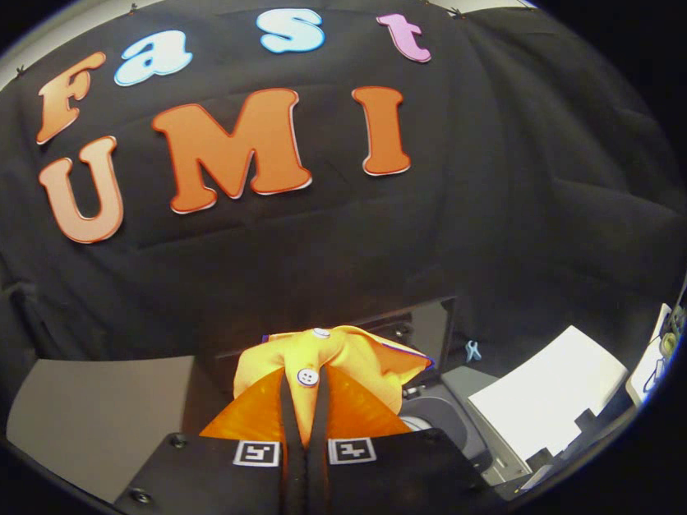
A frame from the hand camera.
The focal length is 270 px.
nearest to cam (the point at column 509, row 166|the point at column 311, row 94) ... the point at column 311, row 94
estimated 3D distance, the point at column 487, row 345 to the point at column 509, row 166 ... 102.2 centimetres
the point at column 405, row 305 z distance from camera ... 94.1 centimetres
